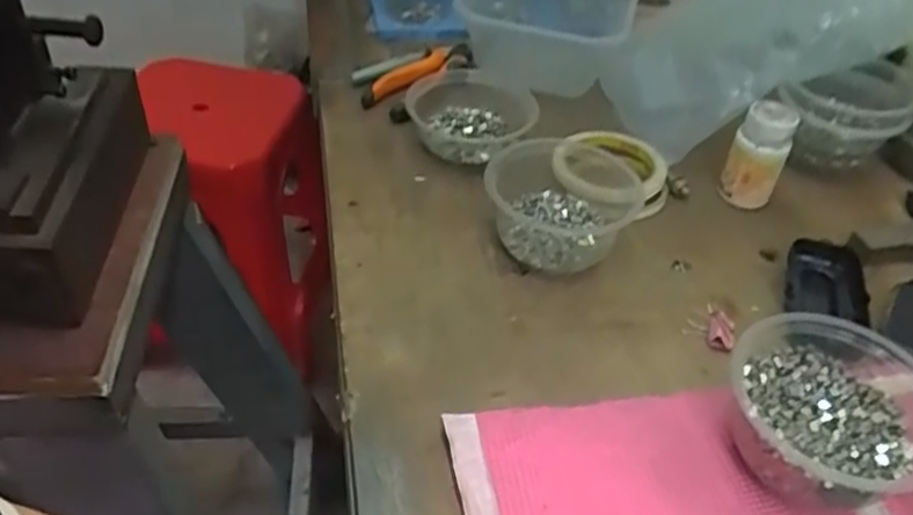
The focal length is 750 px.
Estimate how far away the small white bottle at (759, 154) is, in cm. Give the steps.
Endpoints: (777, 101), (738, 208)
Real span ≈ 9.6 cm
Span in the image = √((777 - 738)² + (208 - 101)²) = 114 px
Distance from the camera = focal length · real span / span in the image = 750 · 9.6 / 114 = 63.2 cm
